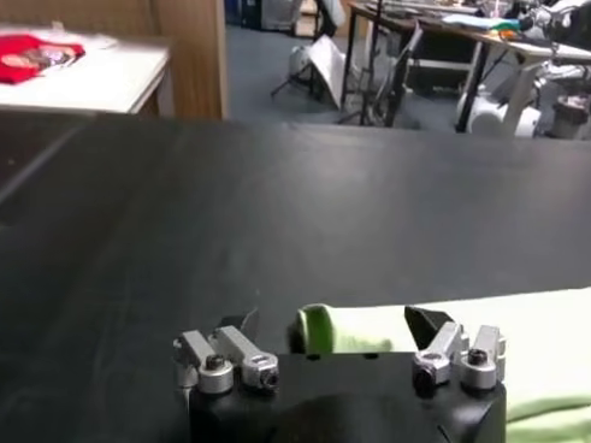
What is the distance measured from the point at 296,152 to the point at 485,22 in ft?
5.689

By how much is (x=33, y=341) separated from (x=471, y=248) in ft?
1.135

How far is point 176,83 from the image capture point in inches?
44.36

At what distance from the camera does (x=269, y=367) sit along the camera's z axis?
15.4 cm

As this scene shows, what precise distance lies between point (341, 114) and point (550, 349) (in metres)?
2.996

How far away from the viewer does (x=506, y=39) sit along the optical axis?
153.5 centimetres

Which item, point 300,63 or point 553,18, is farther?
point 300,63

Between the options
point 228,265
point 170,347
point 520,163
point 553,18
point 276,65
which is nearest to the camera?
point 170,347

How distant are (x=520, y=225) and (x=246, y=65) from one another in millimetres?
4133

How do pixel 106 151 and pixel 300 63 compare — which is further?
pixel 300 63

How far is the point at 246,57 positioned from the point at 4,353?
15.143 feet

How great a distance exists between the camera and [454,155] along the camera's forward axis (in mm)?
533

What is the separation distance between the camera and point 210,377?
5.91 inches

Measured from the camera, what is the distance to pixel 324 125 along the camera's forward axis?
583 mm

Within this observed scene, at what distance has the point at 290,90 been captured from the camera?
353.2 cm

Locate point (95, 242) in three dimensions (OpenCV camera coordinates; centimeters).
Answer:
(-16.2, 1.7, 33.1)

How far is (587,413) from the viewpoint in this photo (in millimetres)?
201

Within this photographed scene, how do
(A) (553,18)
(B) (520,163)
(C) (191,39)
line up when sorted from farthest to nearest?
1. (A) (553,18)
2. (C) (191,39)
3. (B) (520,163)

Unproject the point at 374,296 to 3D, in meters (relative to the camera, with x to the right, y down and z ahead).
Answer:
(0.061, 0.058, 0.300)

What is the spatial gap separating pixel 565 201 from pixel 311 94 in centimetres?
318.6

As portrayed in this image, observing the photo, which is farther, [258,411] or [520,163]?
[520,163]

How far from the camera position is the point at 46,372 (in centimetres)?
22.9

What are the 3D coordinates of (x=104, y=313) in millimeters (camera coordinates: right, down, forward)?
(-126, 61, 268)
